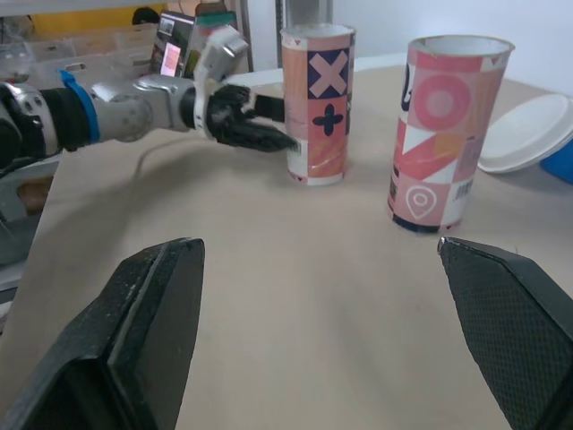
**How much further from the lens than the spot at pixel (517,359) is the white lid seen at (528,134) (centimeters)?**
27.5 centimetres.

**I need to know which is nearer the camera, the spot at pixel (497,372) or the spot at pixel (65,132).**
The spot at pixel (497,372), by the look of it.

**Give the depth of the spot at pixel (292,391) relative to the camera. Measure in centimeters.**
About 19.4 centimetres.

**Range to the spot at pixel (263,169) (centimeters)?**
Depth: 39.9 centimetres.

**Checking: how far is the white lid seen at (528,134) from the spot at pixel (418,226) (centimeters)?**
I get 16.2 centimetres.

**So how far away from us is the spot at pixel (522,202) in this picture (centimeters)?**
It's 32.5 centimetres away.

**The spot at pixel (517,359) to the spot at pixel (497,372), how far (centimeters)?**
I'd say 0.8 centimetres.

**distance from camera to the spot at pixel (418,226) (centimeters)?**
About 29.7 centimetres from the camera.

